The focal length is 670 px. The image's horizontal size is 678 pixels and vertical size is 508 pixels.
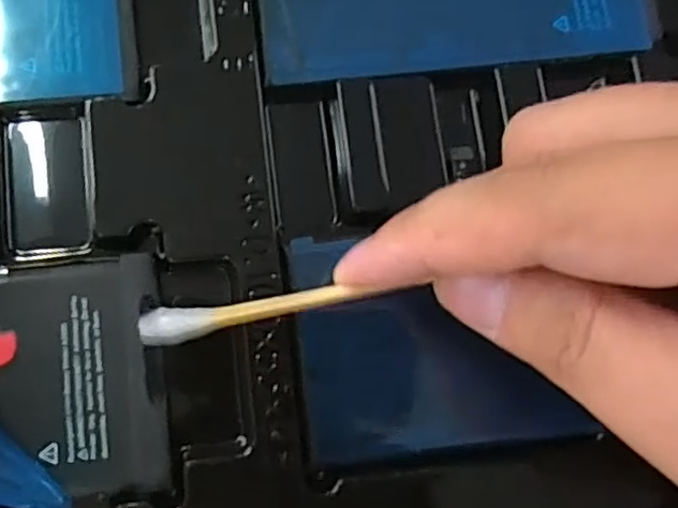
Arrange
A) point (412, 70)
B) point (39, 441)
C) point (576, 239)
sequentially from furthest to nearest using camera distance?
point (412, 70), point (39, 441), point (576, 239)

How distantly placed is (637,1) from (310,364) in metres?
0.120

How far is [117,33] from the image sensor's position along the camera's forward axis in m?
0.150

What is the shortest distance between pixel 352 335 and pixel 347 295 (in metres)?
0.015

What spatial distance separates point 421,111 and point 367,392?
0.066m

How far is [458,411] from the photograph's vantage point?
0.151 m

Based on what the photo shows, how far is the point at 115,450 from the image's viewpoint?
5.44 inches

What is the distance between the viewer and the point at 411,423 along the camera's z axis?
0.151 meters

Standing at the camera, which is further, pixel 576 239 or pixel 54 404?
pixel 54 404

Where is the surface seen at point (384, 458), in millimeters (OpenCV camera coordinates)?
(9, 44, 150)

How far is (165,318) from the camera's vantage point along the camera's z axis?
14.0cm

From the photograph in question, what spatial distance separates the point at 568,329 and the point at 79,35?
120 mm

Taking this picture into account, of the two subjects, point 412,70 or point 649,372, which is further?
point 412,70

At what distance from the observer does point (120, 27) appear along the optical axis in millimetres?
150

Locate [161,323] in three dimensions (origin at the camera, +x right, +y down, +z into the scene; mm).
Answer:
(-38, 15, 140)

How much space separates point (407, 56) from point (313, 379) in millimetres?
78

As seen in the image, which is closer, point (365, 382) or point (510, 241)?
point (510, 241)

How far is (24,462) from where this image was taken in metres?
0.130

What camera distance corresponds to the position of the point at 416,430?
151 millimetres

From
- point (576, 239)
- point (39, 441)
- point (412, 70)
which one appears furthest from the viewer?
point (412, 70)

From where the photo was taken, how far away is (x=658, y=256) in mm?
100

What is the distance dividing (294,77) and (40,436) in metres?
0.098

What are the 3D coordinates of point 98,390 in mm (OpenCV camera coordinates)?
(-52, 29, 139)
